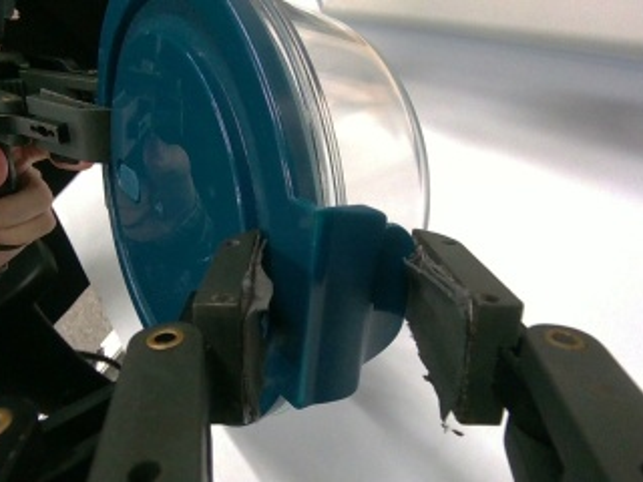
From the lid at (195, 151) to point (575, 358) it is 10.1cm.
Between point (123, 45) and point (27, 175), the distance is 13.6cm.
Looking through the camera, the lid at (195, 151) is about 12.2cm away.
The depth of point (575, 358) is 6.5cm.
Measured in 3D, the distance from point (517, 191) to point (625, 350) is 8.5cm.
The camera is separated from point (489, 35) by 26.9cm.
From where the picture was taken, point (625, 350) is about 16.8cm away.
